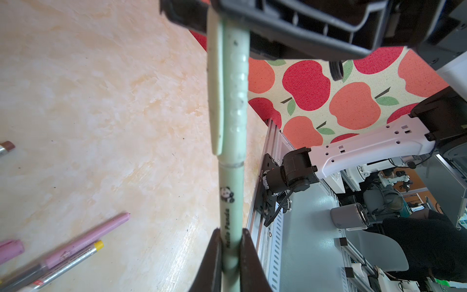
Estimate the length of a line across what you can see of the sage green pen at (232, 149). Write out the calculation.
Actual size: about 1.4 cm
Endpoints: (212, 149), (246, 149)
Apparent size = 246 - 212 = 34 px
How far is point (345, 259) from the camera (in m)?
0.652
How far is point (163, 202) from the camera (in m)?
0.270
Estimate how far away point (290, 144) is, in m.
0.753
